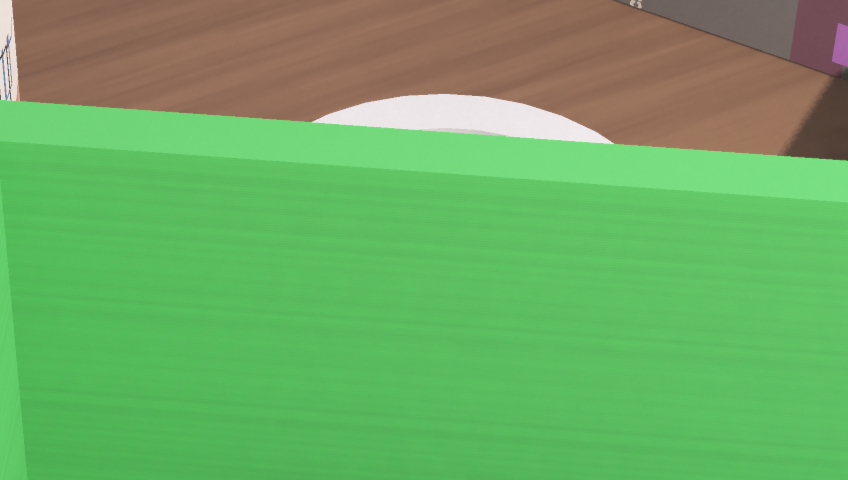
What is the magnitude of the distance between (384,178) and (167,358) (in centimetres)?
5.9

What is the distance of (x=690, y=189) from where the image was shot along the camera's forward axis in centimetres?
49.7

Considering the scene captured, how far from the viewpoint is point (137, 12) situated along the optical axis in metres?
0.706

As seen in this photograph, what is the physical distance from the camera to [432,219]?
0.506 metres

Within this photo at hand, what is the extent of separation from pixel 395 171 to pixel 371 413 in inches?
2.29

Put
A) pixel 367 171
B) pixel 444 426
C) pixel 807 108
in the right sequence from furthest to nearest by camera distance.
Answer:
pixel 807 108 > pixel 444 426 > pixel 367 171

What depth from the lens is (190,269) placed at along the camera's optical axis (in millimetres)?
518

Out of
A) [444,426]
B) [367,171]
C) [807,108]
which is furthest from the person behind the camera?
[807,108]

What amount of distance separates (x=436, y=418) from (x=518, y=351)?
2.3 centimetres

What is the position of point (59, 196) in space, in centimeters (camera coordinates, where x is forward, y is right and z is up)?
(50.8, -5.9, 0.7)

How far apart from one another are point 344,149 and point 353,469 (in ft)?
0.242

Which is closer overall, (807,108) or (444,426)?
(444,426)

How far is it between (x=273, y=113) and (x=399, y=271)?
0.174 m

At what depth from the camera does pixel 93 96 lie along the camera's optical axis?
26.99 inches

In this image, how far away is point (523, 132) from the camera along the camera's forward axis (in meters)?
0.646

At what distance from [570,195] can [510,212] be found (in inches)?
0.41

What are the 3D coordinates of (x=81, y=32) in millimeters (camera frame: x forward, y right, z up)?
(700, -77, 46)

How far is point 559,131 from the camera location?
647mm

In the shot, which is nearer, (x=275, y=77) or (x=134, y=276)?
(x=134, y=276)

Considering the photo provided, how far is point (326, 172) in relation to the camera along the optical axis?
0.500 meters

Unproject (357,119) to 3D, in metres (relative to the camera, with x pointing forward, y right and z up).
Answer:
(0.648, -0.014, 0.025)

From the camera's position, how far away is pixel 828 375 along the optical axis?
52.5 cm
